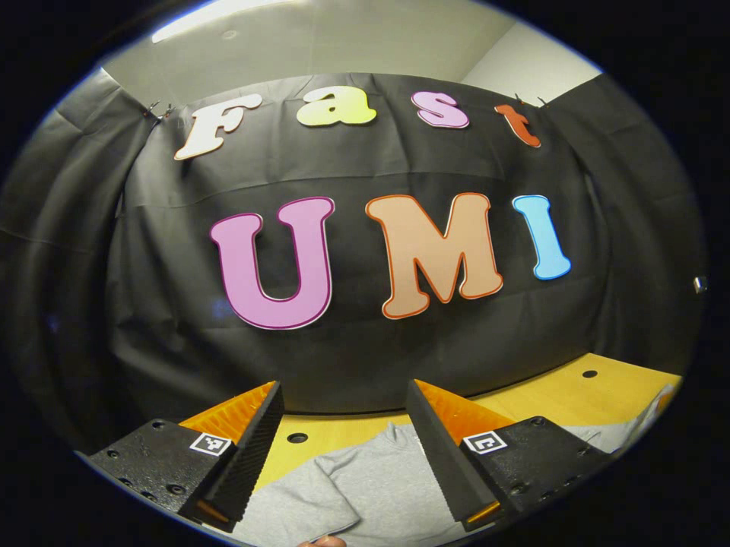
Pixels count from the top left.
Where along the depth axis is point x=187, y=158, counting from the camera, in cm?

Around 56.2 centimetres.

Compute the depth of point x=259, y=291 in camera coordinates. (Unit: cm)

That's 53.3 centimetres.

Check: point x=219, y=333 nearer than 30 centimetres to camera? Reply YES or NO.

NO

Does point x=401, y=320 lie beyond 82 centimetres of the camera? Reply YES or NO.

NO

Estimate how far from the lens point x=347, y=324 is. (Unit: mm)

I'd estimate 536 millimetres.

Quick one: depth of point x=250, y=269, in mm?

537 millimetres, roughly.

